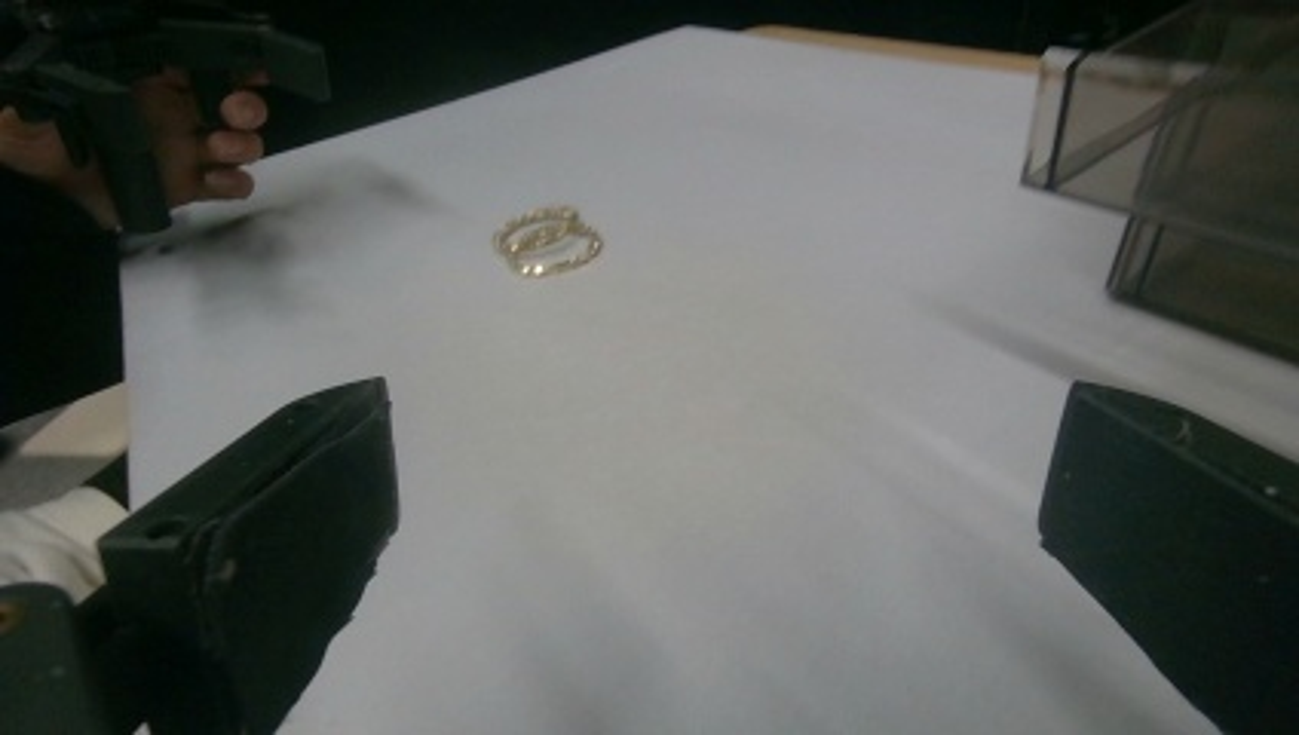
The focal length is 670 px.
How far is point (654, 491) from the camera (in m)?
0.190
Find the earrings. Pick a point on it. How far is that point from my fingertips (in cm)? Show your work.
Where the fingertips would meet: pixel (701, 405), depth: about 11.2 cm
Earrings: pixel (546, 240), depth: about 32.5 cm
Ahead = object depth - fingertip depth = 32.5 - 11.2 = 21.3 cm
Right of the fingertips: about -5.8 cm
Down from the fingertips: about -6.8 cm
Distance = sqrt(ahead^2 + right^2 + down^2) = sqrt(21.3^2 + (-5.8)^2 + (-6.8)^2) = 23.1 cm
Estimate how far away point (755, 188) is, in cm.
33.8
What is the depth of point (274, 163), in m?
0.484
